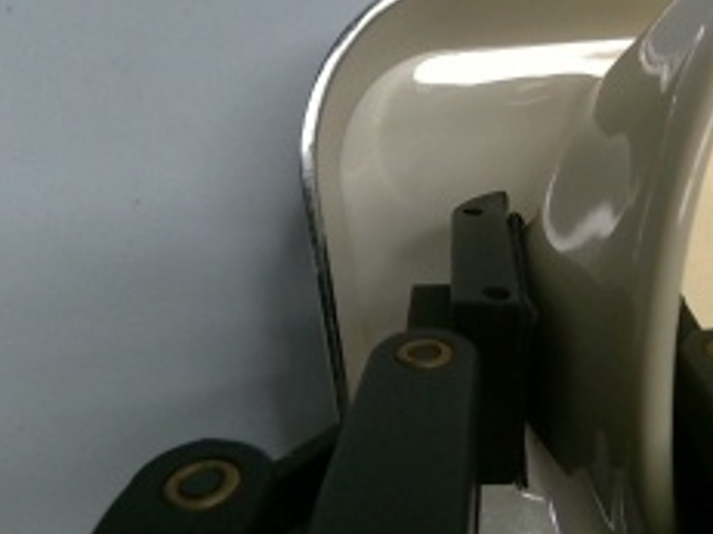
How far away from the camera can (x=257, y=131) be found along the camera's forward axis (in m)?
0.115

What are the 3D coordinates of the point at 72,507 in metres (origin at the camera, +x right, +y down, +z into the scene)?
(-0.043, 0.037, 0.113)

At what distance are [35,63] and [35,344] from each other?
42mm

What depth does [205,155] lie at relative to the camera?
0.113 metres

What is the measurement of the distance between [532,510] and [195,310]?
0.234 ft

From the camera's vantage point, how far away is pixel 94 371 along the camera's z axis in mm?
112

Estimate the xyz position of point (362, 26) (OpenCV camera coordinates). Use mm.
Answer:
(1, -36, 99)

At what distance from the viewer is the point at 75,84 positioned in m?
0.109

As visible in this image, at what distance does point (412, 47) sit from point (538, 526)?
0.092 metres

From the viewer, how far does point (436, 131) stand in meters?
0.119

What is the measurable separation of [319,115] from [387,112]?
0.056 feet

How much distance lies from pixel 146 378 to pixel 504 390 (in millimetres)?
63

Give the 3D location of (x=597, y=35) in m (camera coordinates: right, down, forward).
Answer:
(0.047, -0.045, 0.123)

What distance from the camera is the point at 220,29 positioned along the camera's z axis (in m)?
0.113

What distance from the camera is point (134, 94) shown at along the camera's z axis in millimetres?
111

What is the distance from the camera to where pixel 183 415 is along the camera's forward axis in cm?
11.5

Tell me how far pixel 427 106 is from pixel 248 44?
3.2 centimetres

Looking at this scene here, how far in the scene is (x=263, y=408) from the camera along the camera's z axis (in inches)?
4.62
